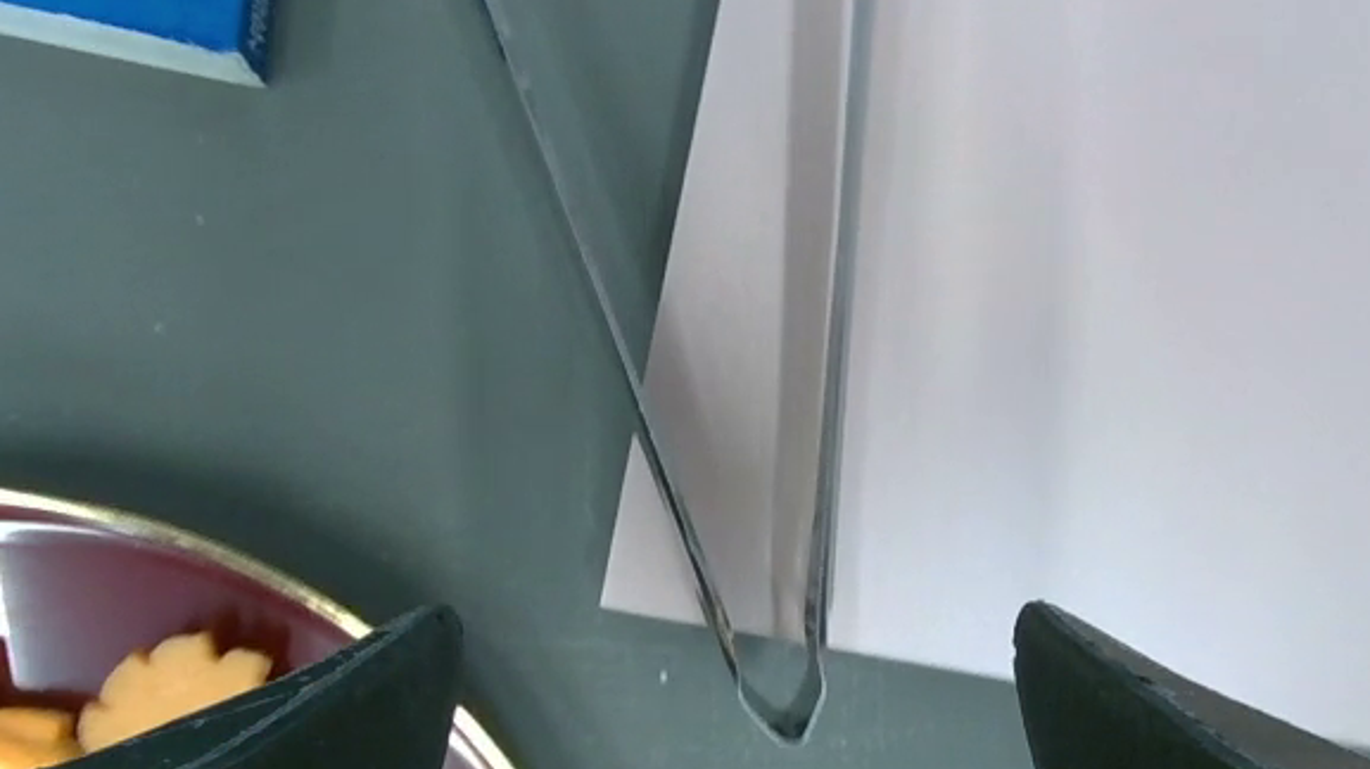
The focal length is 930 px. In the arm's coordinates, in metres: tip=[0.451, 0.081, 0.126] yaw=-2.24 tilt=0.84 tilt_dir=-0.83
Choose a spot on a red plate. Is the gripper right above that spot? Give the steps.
Red plate: at (98, 585)
Spot straight below the gripper: (679, 560)
Offset right in the image ≈ -0.137 m
Offset up in the image ≈ -0.005 m
Image right, in the arm's axes = (cos(yaw), sin(yaw)) = (cos(-2.24), sin(-2.24)) = (-0.620, -0.784)
Image up, in the arm's axes = (-sin(yaw), cos(yaw)) = (0.784, -0.620)
Move = offset right × image right + offset up × image up = -0.137 × (-0.620, -0.784) + (-0.005) × (0.784, -0.620) = (0.081, 0.111) m
Target = tip + move = (0.451, 0.081) + (0.081, 0.111) = (0.532, 0.192) m
Distance to move = √(0.081² + 0.111²) = 0.137 m
Lined up (within 0.02 m)? 0.137 ≥ 0.02, so no
